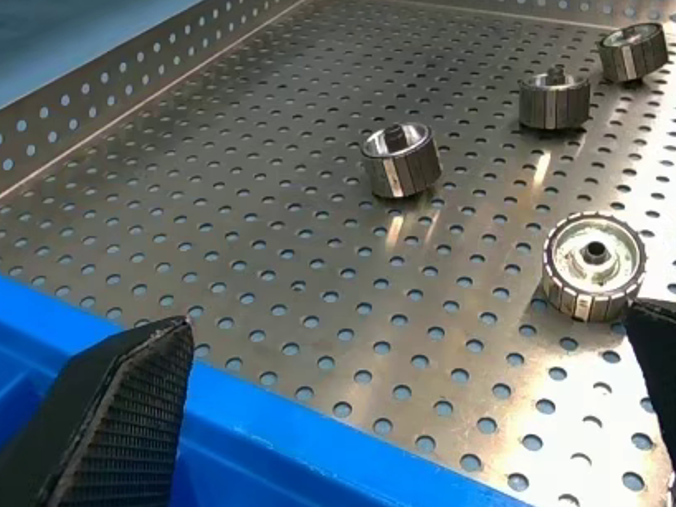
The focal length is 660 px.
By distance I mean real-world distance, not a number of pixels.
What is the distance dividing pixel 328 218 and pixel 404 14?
0.912 feet

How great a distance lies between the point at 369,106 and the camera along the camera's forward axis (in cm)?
41.5

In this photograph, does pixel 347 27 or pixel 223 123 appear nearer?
pixel 223 123

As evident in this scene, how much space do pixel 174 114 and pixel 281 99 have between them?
0.233 feet

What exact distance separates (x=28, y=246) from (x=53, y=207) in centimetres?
3.5

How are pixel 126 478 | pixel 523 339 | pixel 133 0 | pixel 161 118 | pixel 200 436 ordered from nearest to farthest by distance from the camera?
pixel 126 478 → pixel 200 436 → pixel 523 339 → pixel 161 118 → pixel 133 0

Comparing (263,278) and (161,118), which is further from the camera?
(161,118)

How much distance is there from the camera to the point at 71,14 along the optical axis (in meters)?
0.561

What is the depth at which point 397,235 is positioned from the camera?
0.316m

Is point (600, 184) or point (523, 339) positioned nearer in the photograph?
point (523, 339)

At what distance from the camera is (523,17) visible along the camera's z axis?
51.8 cm

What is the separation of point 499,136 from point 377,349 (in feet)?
0.596

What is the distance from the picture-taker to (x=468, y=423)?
0.744 ft

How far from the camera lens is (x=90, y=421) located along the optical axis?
0.071 m

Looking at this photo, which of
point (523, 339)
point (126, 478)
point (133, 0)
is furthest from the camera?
point (133, 0)

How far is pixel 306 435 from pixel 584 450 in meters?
0.120

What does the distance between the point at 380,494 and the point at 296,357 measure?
0.438 ft

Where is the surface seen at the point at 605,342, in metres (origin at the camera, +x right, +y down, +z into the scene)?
(0.103, 0.034, 0.249)

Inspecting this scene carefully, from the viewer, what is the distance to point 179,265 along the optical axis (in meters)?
0.309

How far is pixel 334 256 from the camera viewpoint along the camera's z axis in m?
0.307

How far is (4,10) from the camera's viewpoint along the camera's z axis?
57.0cm

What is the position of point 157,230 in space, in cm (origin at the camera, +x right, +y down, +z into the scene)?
(-9.1, -1.2, 33.4)

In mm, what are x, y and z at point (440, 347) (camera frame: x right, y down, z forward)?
(40, 37, 255)
